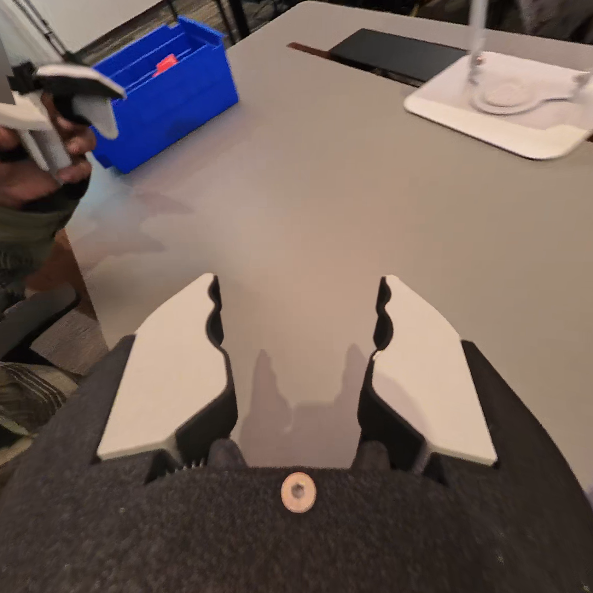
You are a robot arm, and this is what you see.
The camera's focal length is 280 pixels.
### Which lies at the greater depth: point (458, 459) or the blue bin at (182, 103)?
the blue bin at (182, 103)

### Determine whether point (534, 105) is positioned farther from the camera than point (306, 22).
no

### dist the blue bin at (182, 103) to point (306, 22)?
about 40.3 cm

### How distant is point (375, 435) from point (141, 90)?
about 59.5 cm

